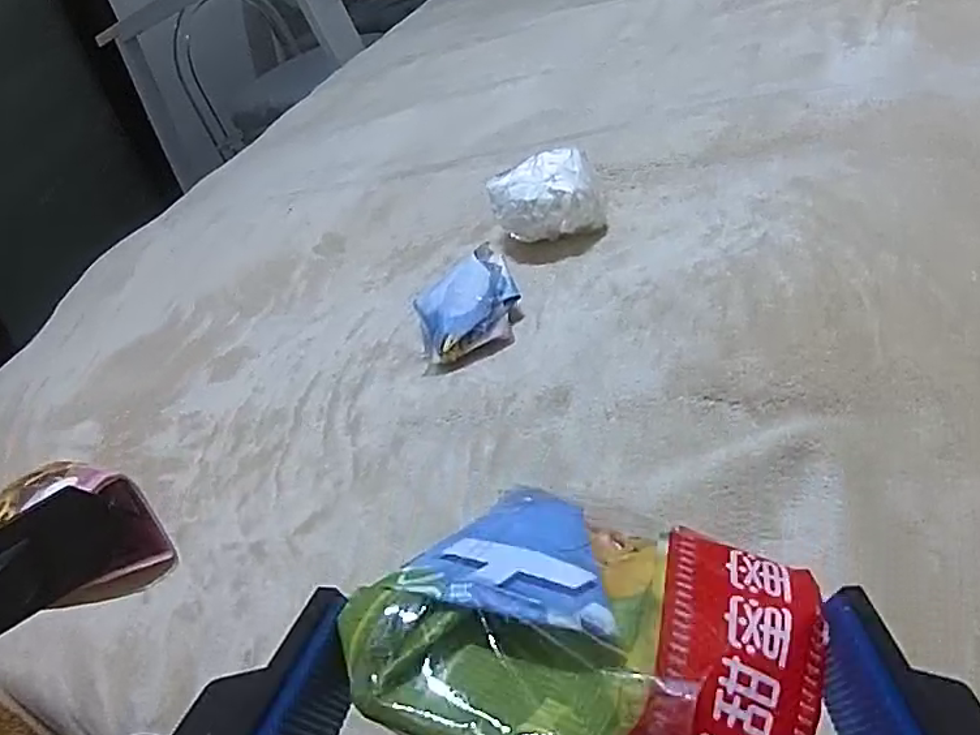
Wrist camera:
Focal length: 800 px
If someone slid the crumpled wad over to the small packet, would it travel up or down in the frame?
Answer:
Down
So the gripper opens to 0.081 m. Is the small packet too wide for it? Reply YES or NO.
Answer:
NO
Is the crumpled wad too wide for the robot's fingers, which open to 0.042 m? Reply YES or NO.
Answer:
YES
